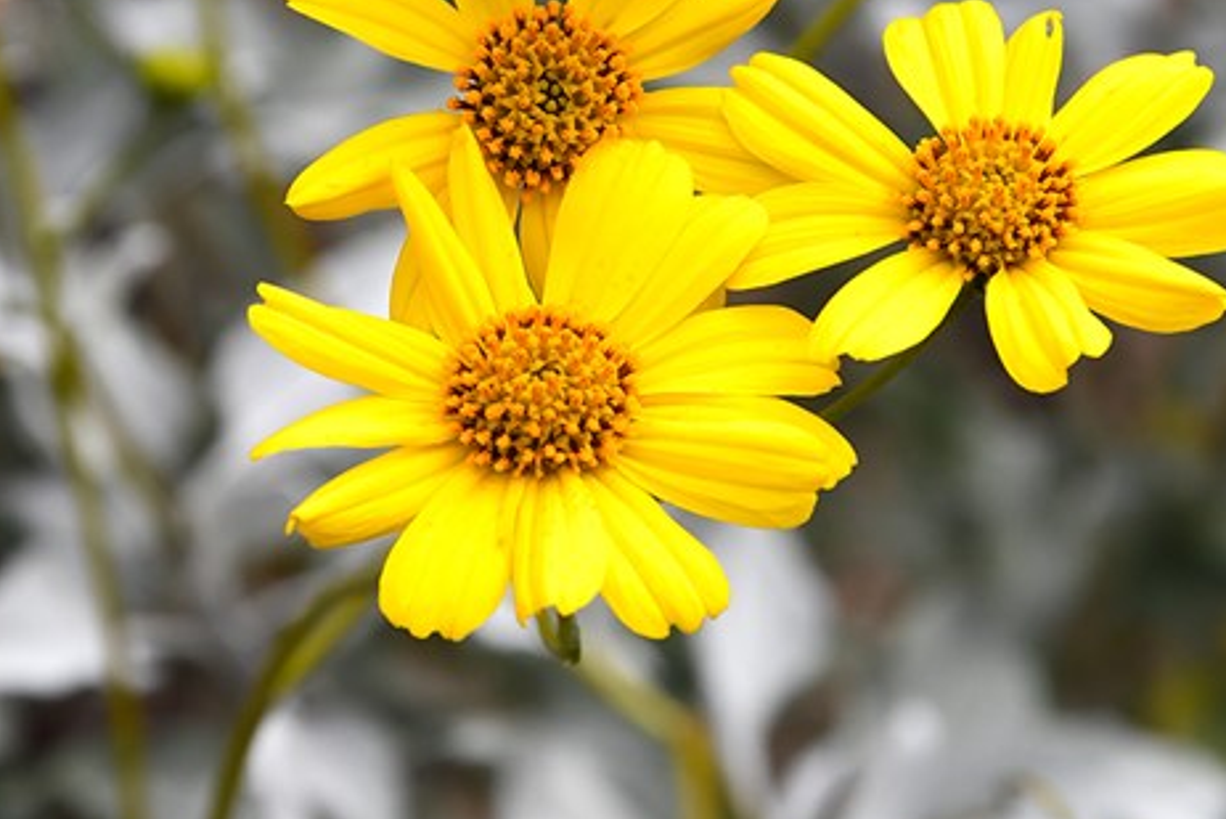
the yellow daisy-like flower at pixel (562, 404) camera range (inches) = 7.9
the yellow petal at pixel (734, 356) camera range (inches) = 7.9
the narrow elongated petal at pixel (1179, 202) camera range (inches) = 8.1
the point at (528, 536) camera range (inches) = 7.7
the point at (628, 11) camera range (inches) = 8.3
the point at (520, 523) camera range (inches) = 7.7
